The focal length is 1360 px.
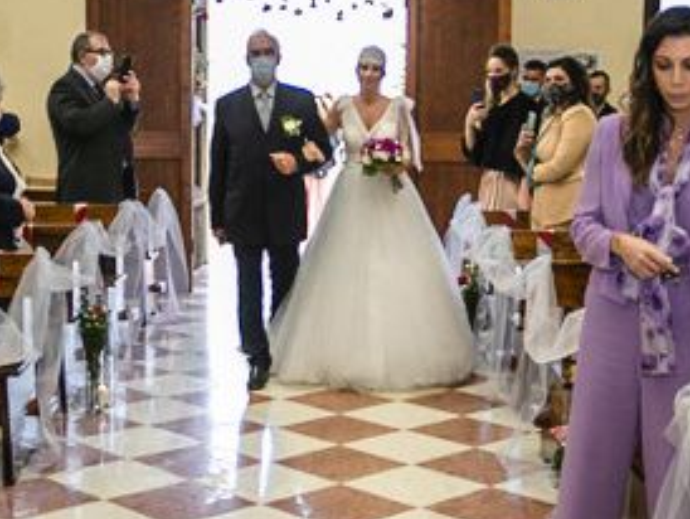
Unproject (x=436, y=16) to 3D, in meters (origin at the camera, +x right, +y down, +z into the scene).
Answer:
(0.71, -1.88, 10.54)

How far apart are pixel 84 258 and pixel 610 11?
641cm

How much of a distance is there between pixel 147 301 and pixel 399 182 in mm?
2206

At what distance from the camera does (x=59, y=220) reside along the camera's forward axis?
714 centimetres

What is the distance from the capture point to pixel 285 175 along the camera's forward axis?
6.88 meters

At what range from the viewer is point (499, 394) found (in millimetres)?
6727

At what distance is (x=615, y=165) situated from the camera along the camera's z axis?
11.2ft

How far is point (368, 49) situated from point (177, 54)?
3.77m

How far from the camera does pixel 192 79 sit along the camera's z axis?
10.7 m

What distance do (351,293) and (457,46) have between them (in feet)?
13.8

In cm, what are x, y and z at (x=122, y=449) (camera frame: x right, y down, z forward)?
(-92, 78, 558)

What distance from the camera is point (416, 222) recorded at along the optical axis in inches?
274

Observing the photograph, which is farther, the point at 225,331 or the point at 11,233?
the point at 225,331

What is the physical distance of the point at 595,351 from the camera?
340 cm

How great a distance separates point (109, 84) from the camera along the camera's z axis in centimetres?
728

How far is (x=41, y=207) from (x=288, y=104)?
1508mm

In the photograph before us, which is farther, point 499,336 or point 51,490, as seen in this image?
point 499,336

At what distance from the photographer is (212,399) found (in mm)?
6514

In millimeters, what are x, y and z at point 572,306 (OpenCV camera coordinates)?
(892, 183, 5349)

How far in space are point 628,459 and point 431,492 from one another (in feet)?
5.83

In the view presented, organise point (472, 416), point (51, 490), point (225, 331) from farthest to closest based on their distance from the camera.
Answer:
point (225, 331) > point (472, 416) > point (51, 490)

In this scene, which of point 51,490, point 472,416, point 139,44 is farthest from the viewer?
point 139,44
